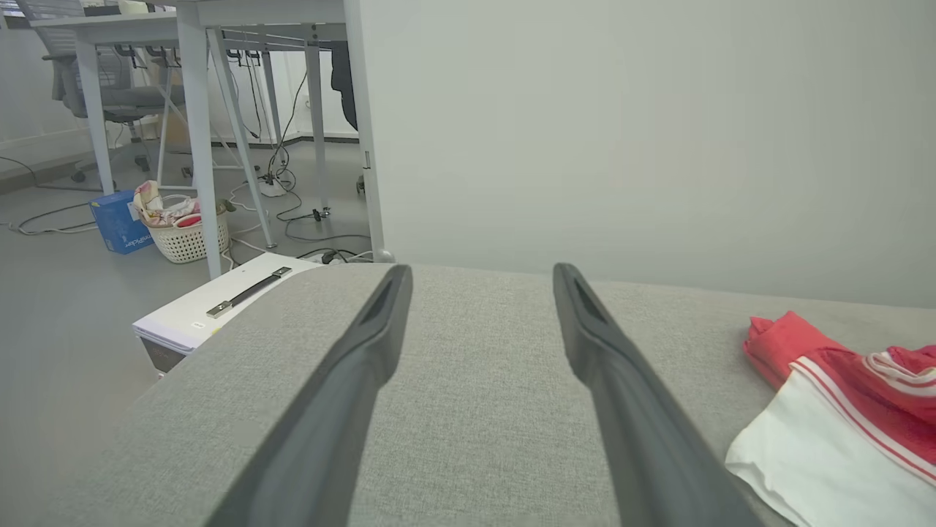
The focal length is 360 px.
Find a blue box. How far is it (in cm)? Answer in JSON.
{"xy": [125, 233], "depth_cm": 122.4}
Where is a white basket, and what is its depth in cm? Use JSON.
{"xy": [180, 240], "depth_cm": 115.8}
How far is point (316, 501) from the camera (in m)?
0.054
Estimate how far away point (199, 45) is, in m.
0.796
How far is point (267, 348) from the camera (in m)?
0.342
